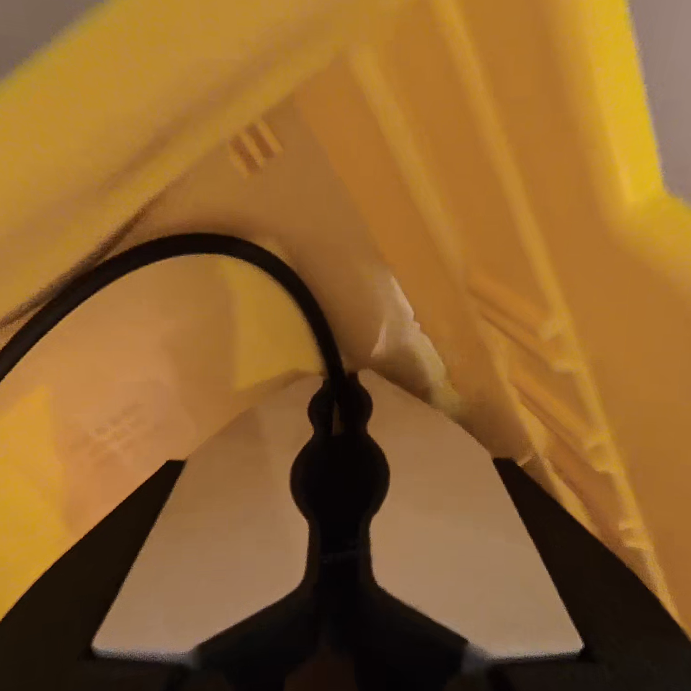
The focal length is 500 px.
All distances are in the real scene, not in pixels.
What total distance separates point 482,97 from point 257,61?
30mm

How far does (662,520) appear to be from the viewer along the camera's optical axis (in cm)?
7.5

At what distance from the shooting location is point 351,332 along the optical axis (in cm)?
14.7

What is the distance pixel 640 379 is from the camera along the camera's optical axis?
60 millimetres

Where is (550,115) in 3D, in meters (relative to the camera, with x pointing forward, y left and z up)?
(0.053, -0.020, 0.022)

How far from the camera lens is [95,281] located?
0.120 metres

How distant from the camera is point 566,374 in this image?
3.03 inches

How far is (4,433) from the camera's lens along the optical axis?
0.136 metres

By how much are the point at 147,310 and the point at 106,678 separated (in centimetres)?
9.4

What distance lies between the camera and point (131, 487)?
149mm

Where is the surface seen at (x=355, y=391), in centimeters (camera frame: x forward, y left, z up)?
(11.7, -0.2, -1.2)

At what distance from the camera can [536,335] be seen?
0.076m

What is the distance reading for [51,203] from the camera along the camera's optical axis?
40 millimetres

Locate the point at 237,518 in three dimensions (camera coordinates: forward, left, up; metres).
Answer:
(0.079, 0.018, -0.029)
